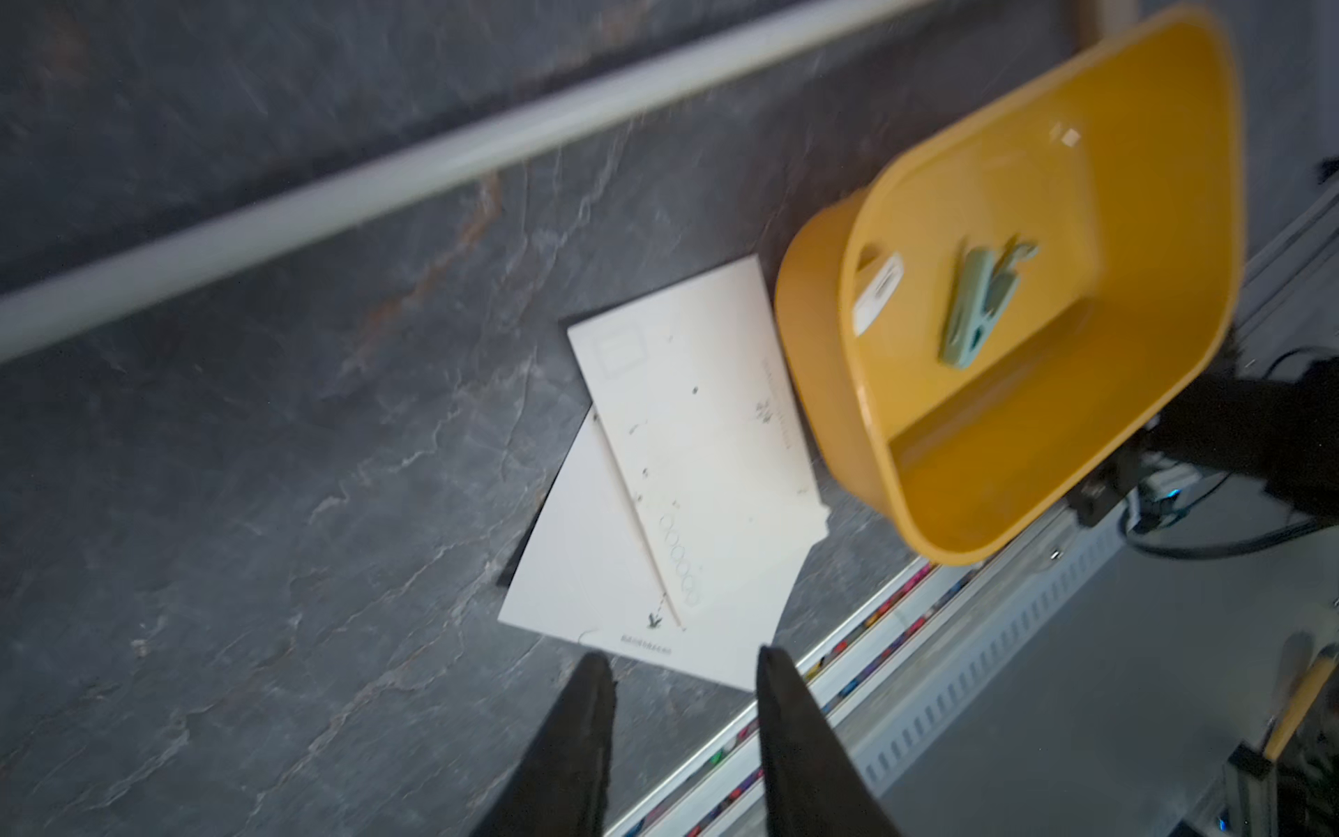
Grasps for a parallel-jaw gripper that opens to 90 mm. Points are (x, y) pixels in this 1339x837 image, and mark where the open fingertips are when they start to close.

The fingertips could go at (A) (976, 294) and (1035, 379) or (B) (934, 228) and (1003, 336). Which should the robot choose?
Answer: B

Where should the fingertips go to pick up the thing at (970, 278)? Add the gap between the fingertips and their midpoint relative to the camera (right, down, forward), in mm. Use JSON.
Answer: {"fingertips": [[932, 239], [1003, 329]], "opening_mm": 75, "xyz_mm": [163, -65, 261]}

